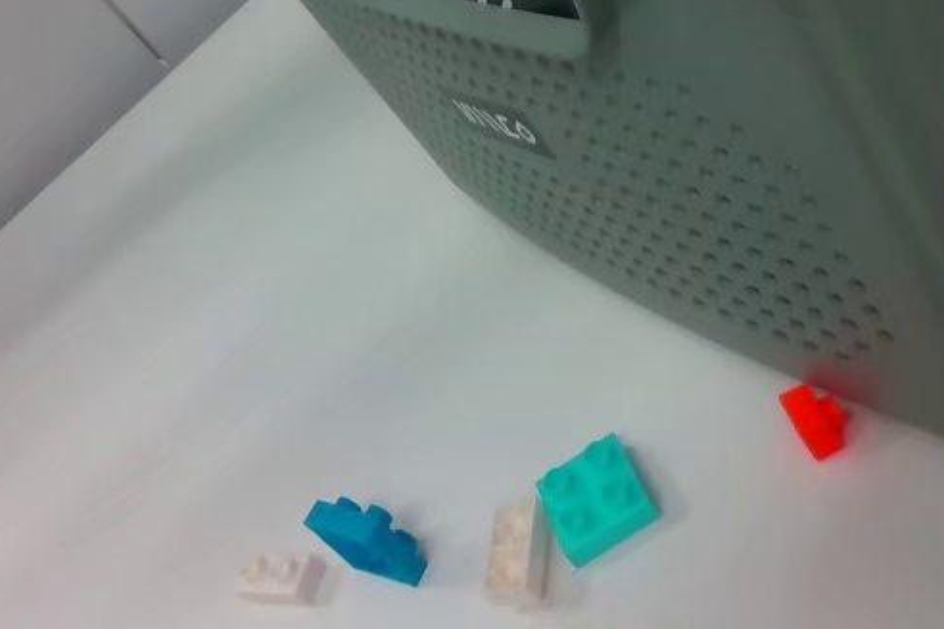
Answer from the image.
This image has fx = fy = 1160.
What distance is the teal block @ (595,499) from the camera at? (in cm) 36.7 cm
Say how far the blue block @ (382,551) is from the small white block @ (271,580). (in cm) 6.4 cm
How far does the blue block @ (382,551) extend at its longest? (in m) 0.040 m
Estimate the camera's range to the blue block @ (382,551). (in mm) 389 mm
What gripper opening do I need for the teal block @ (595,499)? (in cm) 3.2 cm
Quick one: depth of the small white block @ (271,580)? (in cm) 43.0 cm
